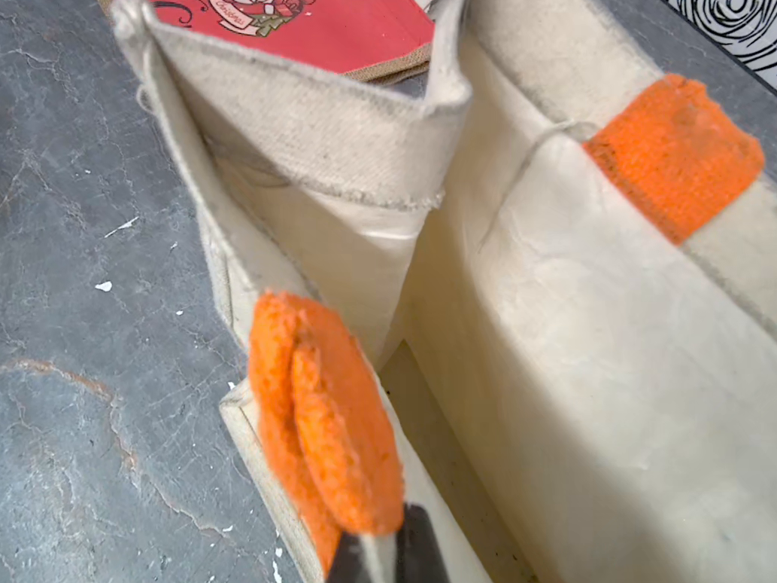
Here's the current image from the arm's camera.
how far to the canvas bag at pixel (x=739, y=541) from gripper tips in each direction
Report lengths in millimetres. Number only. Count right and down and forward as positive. (99, 46, 31)
